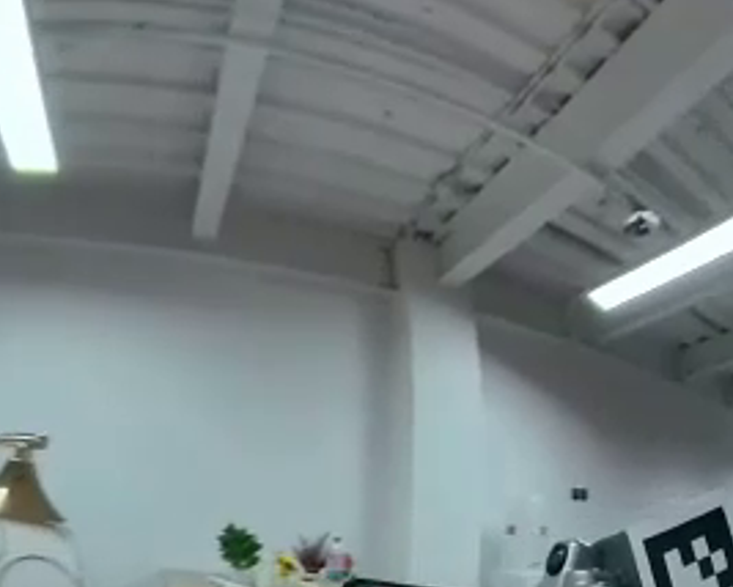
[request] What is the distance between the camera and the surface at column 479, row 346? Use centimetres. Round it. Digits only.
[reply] 348
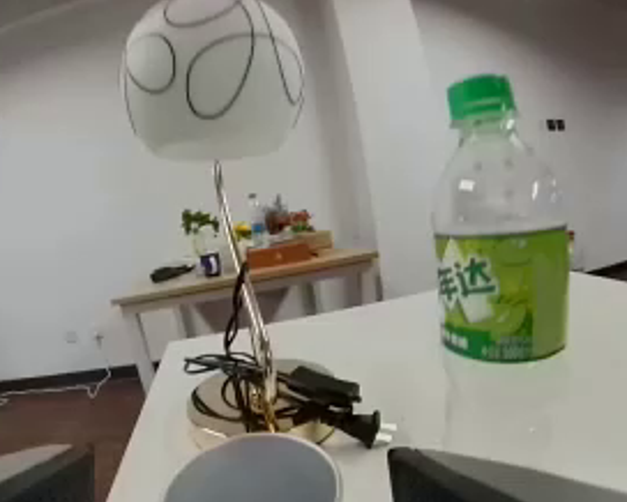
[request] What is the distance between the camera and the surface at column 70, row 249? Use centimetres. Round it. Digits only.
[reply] 196
